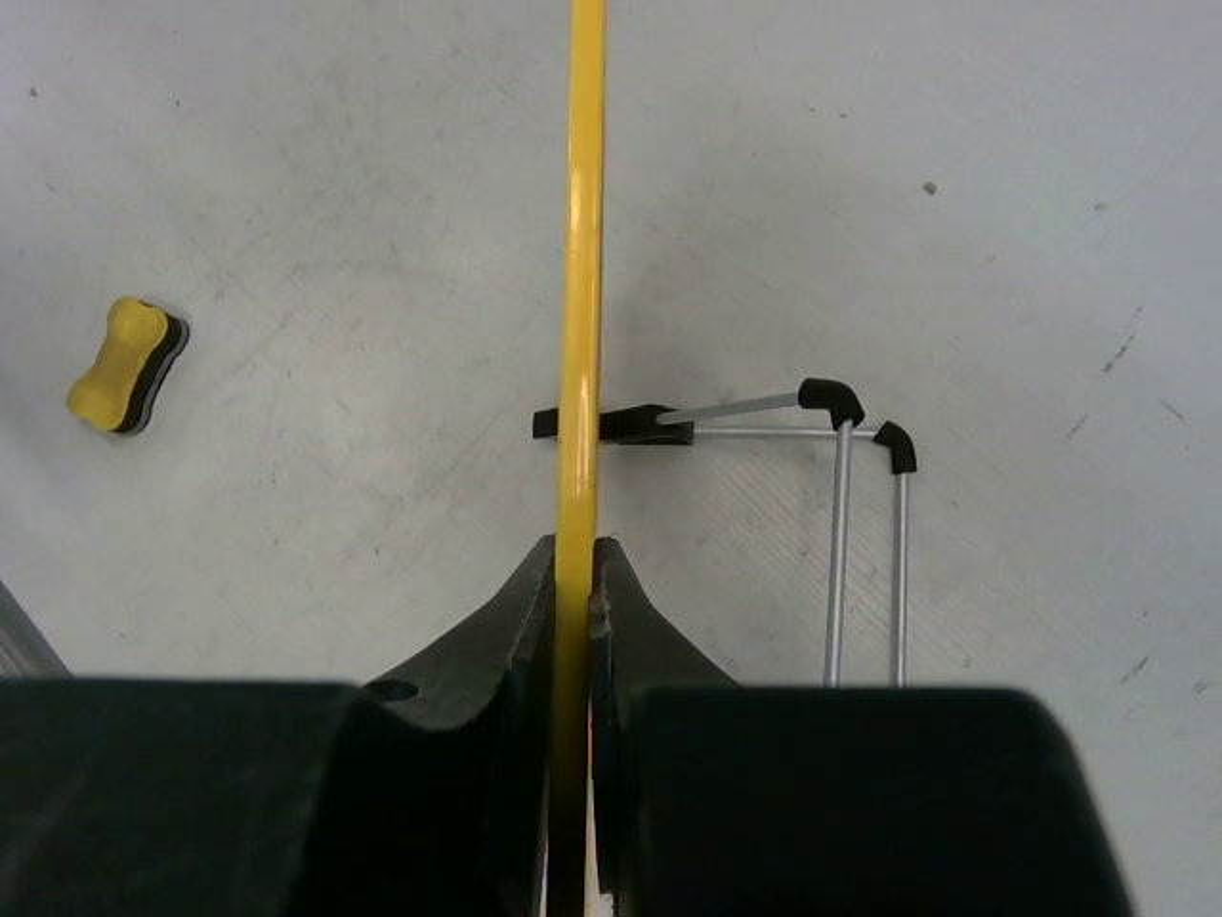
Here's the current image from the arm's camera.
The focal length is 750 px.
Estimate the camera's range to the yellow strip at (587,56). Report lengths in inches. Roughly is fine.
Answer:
about 5 in
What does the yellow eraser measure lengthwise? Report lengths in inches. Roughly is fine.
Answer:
about 3 in
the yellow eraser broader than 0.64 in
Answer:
yes
